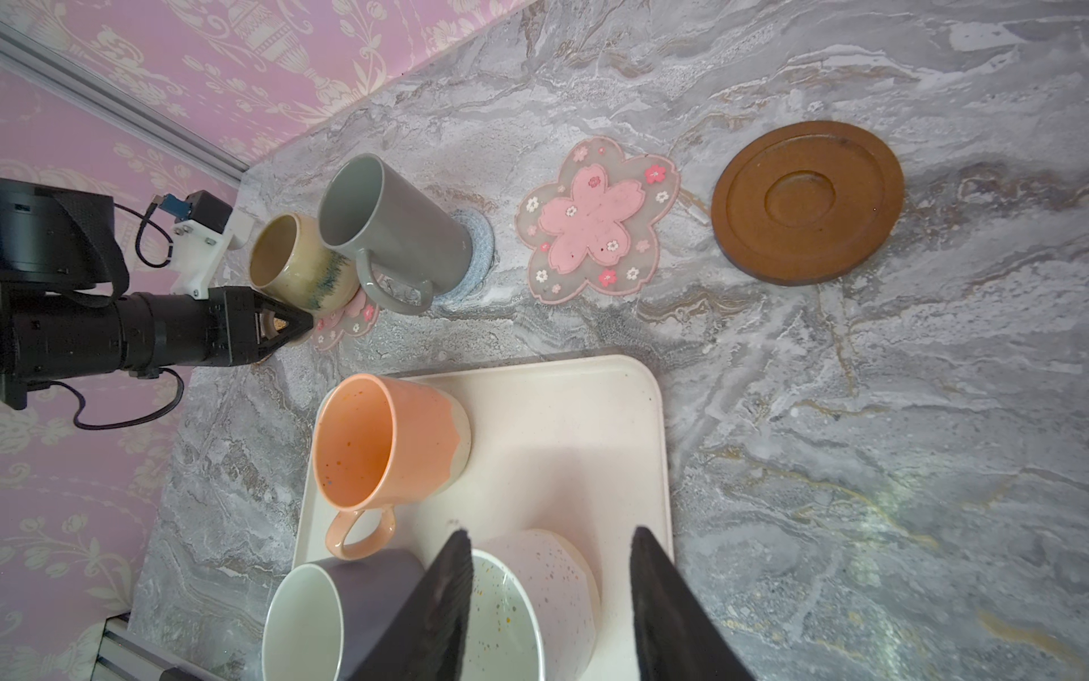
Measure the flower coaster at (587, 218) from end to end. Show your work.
Actual span ≈ 14.3 cm
Opposite edges: (569, 299), (615, 142)
Span in the image = √((615 − 569)² + (299 − 142)²) = 164 px
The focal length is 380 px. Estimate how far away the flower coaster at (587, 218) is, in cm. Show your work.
Distance = focal length × actual span / span in the image = 380 × 14.3 / 164 = 33.1 cm
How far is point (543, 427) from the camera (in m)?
0.312
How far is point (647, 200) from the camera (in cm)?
32.1
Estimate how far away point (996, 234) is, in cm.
21.5
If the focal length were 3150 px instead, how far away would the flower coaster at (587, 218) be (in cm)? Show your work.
Distance = focal length × actual span / span in the image = 3150 × 14.3 / 164 = 274.7 cm
